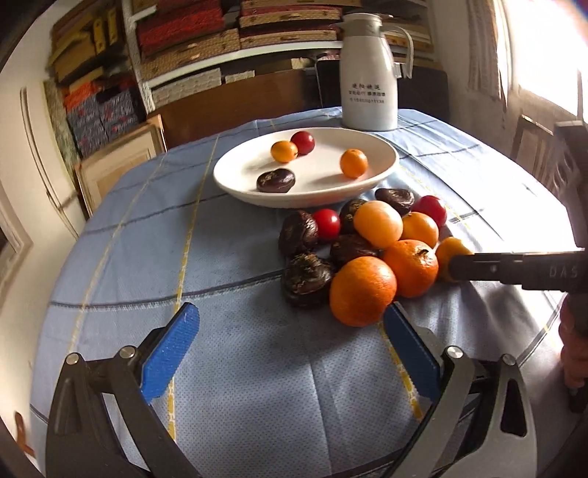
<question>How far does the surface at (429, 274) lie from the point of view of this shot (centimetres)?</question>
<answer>It's roughly 14 cm from the lens.</answer>
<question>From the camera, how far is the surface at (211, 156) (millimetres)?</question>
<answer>I'd say 452 mm.</answer>
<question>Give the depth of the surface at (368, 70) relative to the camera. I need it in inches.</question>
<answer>The depth is 14 in.</answer>
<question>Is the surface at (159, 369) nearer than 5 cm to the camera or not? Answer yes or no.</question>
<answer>No.</answer>
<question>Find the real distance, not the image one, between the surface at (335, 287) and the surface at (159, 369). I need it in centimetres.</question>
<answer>Straight line: 11 cm.</answer>
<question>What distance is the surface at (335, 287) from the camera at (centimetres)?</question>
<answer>The surface at (335, 287) sits about 14 cm away.</answer>
